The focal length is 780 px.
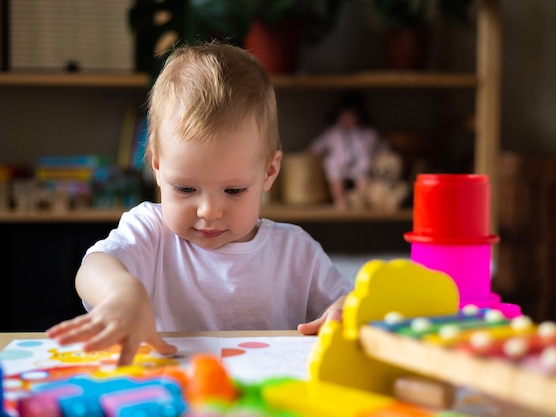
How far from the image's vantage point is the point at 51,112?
9.34 feet

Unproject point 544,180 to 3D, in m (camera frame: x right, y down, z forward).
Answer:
(0.84, -0.09, 2.46)

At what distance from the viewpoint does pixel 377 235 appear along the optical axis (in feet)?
9.72

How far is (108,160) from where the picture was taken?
2.69m

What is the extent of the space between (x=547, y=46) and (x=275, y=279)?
7.31ft

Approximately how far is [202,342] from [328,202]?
6.45 ft

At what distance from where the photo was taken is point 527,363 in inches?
18.0

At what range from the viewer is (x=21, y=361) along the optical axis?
2.20 feet

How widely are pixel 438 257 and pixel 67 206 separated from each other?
1869mm

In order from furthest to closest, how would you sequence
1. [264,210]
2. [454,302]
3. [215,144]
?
[264,210] → [215,144] → [454,302]

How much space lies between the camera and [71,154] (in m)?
2.85

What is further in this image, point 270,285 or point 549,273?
point 549,273

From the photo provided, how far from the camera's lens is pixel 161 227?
1.05 metres

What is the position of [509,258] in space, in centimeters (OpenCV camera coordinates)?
(76, 16, 255)

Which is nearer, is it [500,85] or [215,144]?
[215,144]

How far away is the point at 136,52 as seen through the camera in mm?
2263

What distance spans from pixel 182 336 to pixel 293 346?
0.12 metres

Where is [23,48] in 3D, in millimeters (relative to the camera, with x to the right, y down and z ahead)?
(-847, -533, 2582)

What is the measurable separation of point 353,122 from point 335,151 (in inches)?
5.1

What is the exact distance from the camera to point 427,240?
2.94 feet

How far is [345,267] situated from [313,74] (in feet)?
2.40

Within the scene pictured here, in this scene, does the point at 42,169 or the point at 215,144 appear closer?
the point at 215,144

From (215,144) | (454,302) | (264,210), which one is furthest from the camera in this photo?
(264,210)
